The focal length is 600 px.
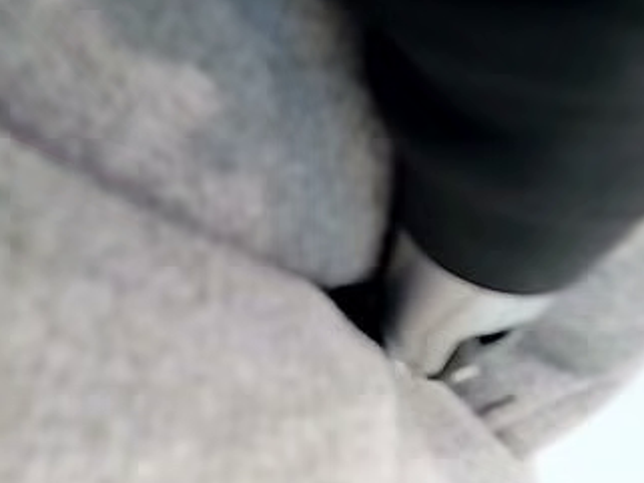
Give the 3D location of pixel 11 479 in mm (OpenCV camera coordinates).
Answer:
(-35, 27, 66)

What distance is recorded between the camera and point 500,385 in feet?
0.375

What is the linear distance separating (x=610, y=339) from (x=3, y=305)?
0.093m

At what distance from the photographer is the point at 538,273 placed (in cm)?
8.4

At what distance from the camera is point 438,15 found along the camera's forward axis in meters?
0.063

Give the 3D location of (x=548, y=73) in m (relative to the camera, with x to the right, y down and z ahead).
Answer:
(0.022, -0.016, 0.061)

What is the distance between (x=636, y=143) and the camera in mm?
68

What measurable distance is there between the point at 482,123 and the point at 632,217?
2.7 centimetres

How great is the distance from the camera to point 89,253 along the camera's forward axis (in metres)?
0.083

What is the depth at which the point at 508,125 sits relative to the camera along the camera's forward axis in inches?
2.73

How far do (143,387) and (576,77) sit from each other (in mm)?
63

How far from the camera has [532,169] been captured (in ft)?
0.236

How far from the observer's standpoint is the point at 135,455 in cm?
7.7

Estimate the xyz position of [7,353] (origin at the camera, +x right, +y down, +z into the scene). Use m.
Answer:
(-0.037, 0.013, 0.070)

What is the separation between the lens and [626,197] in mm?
78
